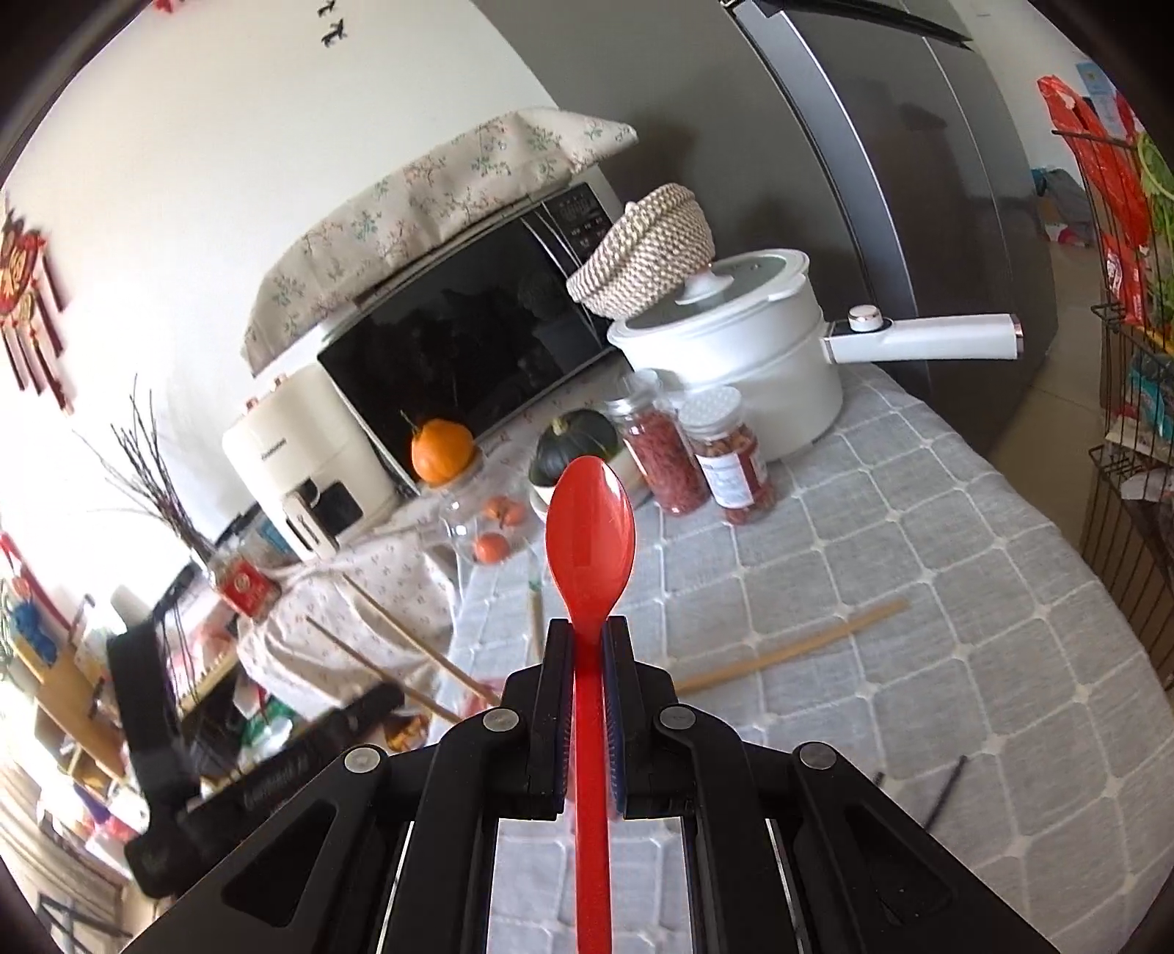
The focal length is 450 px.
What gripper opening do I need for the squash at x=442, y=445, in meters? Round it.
To grasp the squash at x=442, y=445, the gripper must open about 0.08 meters.
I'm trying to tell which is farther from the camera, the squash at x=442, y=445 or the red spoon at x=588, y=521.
From the camera's viewpoint, the farther of the squash at x=442, y=445 and the red spoon at x=588, y=521 is the squash.
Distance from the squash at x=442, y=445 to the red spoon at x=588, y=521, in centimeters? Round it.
The distance of the red spoon at x=588, y=521 from the squash at x=442, y=445 is about 42 centimeters.
